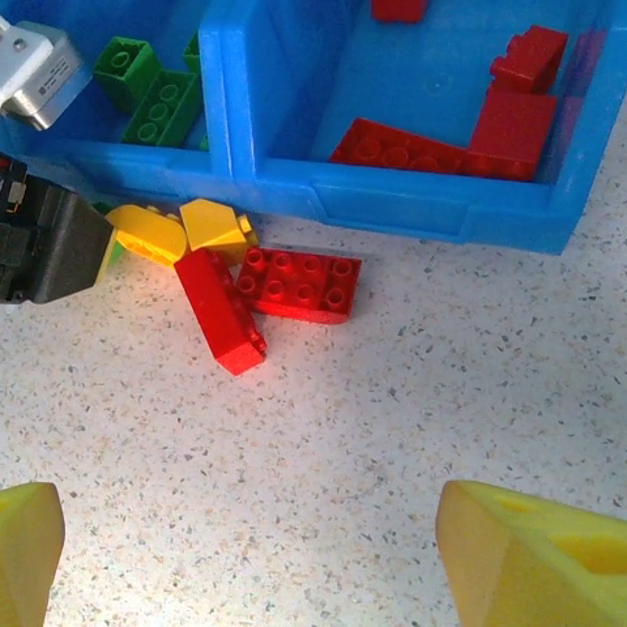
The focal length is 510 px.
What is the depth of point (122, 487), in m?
0.276
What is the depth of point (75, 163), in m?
0.305
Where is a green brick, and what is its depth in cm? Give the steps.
Position in the image: (127, 65)
Edge pixels: (108, 96), (144, 42)
Apparent size = √((144 - 108)² + (96 - 42)²) = 65 px
Physical size ≈ 4.3 cm
Distance from the camera = focal length · physical size / apparent size = 510 · 4.3 / 65 = 33.7 cm
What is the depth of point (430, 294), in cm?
26.2
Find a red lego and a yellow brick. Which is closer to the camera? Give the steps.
Red lego: pixel (234, 340), depth ≈ 25.2 cm
Yellow brick: pixel (214, 227), depth ≈ 28.0 cm
Compare the depths: 25.2 < 28.0
Closer to the camera: red lego
